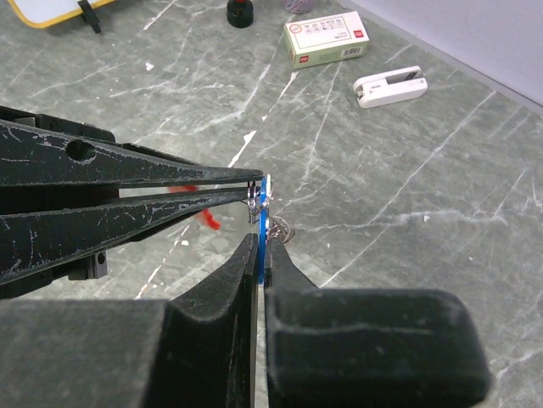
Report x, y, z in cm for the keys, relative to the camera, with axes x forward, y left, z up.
(14.7, 0.6, -0.2)
